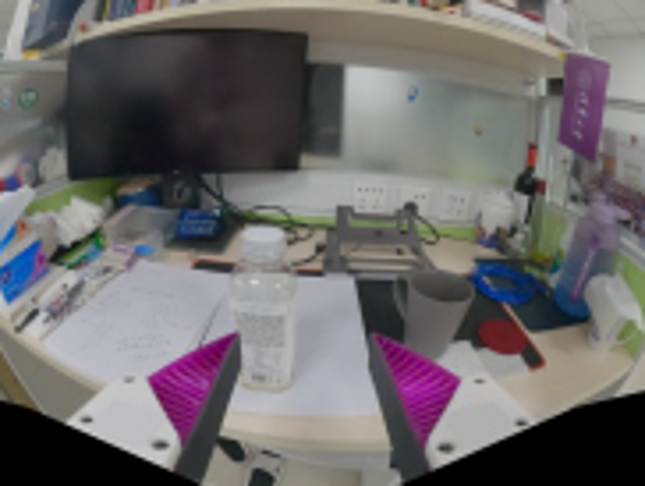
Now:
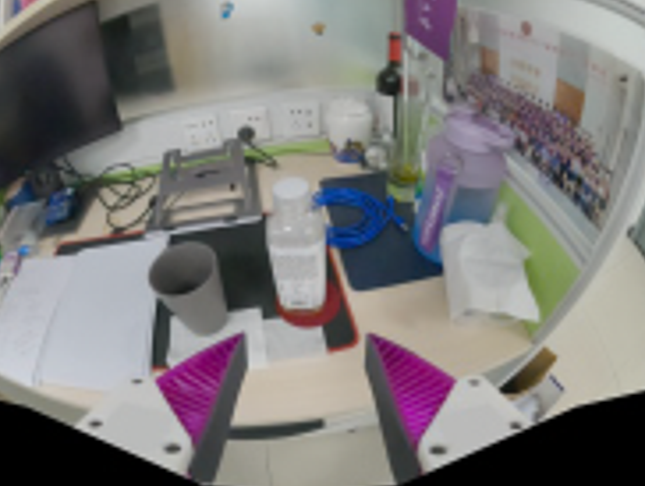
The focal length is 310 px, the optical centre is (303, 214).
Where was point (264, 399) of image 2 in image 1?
hidden
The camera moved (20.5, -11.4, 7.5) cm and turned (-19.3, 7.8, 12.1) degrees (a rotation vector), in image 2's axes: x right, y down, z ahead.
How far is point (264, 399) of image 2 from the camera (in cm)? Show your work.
Same point in image 1: hidden, so can't triangulate
Depth by eye ≈ 29.1 cm
